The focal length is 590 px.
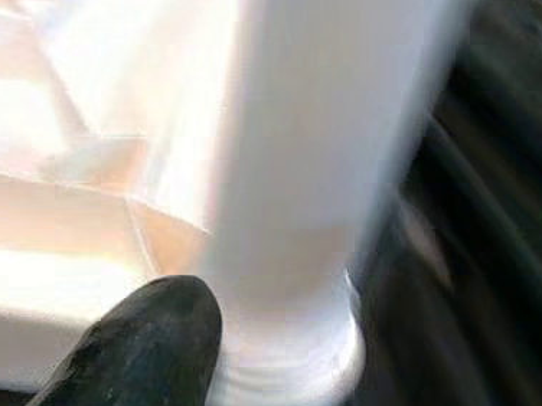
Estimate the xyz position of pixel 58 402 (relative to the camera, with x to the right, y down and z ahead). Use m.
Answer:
(-0.022, 0.021, 0.064)

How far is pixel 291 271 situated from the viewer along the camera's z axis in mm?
114

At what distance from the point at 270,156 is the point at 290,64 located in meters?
0.017

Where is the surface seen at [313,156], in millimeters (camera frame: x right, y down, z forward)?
(8, -8, 101)

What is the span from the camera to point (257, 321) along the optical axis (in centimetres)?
11.7

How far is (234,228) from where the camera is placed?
0.112 meters

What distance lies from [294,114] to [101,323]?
1.76 inches

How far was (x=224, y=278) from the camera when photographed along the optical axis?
0.376 feet

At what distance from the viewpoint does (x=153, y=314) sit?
0.266ft

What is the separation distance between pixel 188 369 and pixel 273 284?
3.7 centimetres

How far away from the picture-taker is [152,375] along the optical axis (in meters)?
0.073

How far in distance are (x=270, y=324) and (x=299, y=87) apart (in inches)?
1.94

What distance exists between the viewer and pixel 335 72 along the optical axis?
0.094 metres

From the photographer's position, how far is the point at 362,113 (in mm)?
98

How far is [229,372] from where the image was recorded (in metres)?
0.115

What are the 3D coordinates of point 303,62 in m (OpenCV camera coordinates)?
(0.005, -0.023, 0.094)
